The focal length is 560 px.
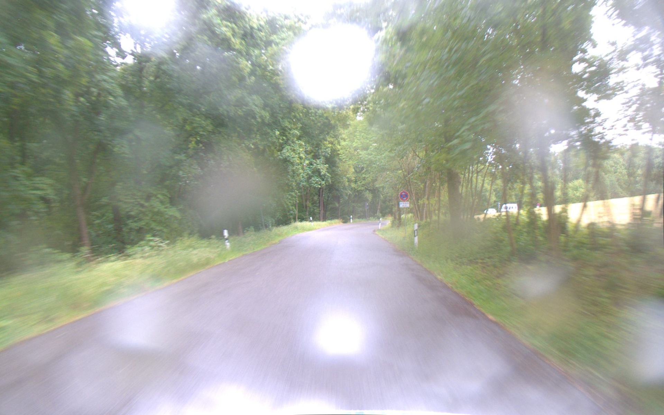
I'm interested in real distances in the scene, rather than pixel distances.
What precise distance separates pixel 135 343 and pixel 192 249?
9714mm

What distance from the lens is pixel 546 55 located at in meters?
9.29

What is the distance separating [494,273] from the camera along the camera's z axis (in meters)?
13.4

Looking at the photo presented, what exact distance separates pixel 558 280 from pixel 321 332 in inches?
239

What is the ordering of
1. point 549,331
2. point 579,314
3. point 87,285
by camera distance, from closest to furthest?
point 549,331 < point 579,314 < point 87,285

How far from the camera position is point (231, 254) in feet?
66.2

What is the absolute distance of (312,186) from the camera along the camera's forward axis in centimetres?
7682

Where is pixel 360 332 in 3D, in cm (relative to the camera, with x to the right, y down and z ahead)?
(28, 153, 695)

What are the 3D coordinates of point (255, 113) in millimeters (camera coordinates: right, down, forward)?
(-4016, -4204, 27247)

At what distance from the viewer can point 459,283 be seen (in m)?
11.9

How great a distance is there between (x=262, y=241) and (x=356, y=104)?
1086cm

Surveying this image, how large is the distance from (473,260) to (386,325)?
10.6 meters

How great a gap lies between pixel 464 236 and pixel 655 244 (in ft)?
30.7

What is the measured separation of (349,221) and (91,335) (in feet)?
237

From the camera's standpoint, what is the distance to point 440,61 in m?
9.65

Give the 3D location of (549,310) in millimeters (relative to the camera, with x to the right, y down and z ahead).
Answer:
(3611, 1723, 9495)

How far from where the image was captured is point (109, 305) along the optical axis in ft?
32.6

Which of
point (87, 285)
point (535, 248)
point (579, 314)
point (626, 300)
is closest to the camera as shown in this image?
point (626, 300)

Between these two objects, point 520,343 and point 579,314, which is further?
point 579,314

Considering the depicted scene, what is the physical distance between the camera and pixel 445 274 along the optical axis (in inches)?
558

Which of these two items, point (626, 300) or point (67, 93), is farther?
point (67, 93)

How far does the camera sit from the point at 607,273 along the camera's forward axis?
1011 centimetres

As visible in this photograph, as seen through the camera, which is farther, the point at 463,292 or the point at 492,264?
the point at 492,264
